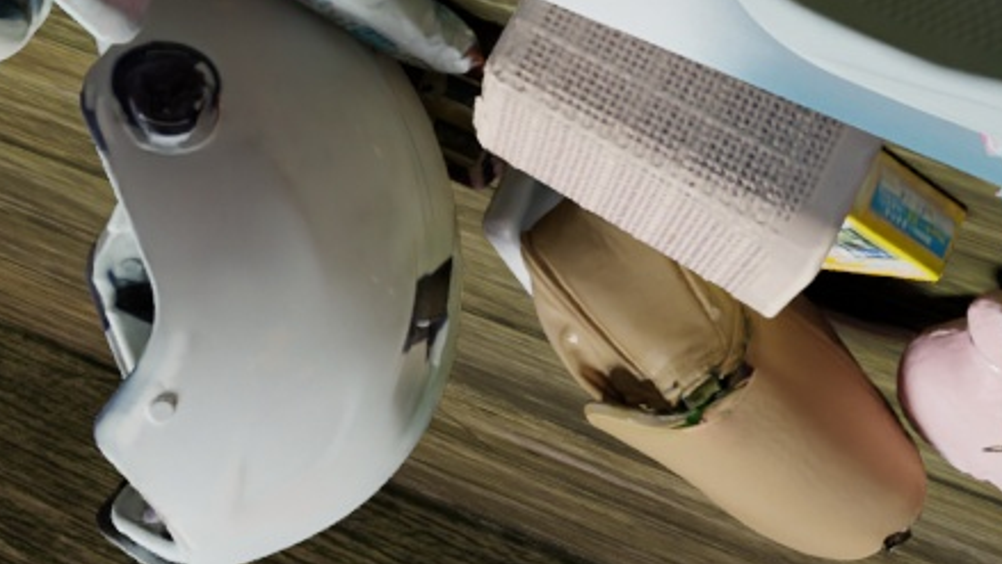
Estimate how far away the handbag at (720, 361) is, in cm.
89.4
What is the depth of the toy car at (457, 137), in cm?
88.8
